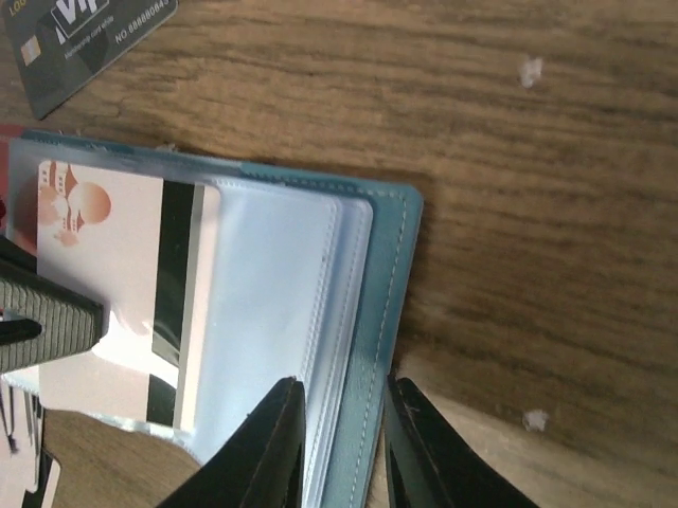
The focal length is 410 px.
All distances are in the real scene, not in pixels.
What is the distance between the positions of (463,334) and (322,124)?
0.071 meters

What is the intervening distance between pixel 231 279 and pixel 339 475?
66 mm

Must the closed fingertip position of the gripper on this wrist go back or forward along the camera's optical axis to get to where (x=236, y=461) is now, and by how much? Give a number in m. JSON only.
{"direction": "back", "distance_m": 0.036}

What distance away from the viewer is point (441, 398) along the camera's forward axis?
113mm

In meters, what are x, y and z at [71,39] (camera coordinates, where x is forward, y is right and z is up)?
(0.161, -0.104, 0.084)

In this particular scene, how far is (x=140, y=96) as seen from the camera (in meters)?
0.149

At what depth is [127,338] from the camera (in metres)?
0.136

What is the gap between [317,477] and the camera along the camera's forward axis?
0.119m

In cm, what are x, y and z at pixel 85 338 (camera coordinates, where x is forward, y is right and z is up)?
(13.2, -8.1, -2.7)

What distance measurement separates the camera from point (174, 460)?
6.06 inches

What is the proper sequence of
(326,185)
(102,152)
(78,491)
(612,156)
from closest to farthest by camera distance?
(612,156), (326,185), (102,152), (78,491)

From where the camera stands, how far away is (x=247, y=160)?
13.2 centimetres

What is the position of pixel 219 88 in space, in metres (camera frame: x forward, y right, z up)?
(0.135, -0.038, 0.054)

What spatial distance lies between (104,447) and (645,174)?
207 mm

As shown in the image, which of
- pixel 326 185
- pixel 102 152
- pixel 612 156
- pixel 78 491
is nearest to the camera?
pixel 612 156

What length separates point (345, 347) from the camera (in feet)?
0.376

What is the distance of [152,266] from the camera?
13.0 cm

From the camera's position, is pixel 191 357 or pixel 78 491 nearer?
pixel 191 357

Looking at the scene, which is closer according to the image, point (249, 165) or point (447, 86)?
point (447, 86)

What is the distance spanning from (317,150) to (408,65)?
3.4 cm

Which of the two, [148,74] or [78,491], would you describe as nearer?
[148,74]

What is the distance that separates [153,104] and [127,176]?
1.45 inches

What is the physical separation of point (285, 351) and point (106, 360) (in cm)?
6.6

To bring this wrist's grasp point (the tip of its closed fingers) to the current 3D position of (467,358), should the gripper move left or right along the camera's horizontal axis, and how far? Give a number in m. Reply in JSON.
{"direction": "right", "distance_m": 0.033}

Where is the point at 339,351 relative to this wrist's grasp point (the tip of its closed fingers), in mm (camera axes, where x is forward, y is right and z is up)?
(20, -1, 7)

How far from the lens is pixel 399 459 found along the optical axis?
0.081m

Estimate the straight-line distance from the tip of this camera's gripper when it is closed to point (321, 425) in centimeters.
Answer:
2.7
